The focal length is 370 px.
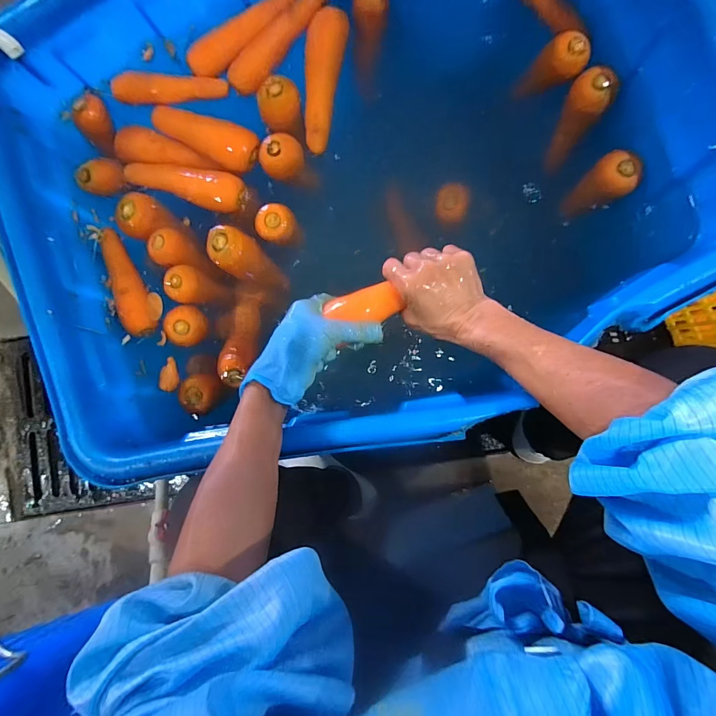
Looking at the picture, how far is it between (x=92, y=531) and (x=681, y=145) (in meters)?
1.17

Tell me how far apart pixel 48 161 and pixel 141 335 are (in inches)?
9.49

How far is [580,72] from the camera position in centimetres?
41.1

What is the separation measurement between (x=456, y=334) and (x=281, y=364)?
166 mm

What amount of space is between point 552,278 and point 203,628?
514 millimetres

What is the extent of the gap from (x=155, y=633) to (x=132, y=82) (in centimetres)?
59.0

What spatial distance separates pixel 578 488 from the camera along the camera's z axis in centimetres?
24.5

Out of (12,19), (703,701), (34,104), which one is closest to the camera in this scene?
(703,701)

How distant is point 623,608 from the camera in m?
0.32

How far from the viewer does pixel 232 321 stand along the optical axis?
0.46 meters

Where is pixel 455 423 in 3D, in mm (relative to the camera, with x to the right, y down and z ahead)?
(89, 60, 339)

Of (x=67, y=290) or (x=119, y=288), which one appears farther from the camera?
(x=119, y=288)

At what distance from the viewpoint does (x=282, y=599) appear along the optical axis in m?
0.23

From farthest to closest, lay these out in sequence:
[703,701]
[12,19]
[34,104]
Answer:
1. [34,104]
2. [12,19]
3. [703,701]

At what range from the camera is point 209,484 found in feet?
0.92

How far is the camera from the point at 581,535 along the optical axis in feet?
1.22

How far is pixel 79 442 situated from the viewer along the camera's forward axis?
1.203 ft

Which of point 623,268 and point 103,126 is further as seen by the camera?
point 103,126

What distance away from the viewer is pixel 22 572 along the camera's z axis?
32.63 inches

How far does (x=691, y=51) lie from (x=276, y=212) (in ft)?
1.38

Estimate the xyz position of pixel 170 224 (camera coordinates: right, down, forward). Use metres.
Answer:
(-0.233, -0.166, 0.458)

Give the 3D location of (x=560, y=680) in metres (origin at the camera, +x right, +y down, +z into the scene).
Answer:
(0.111, 0.177, 0.202)

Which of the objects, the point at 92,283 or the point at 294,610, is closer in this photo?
the point at 294,610
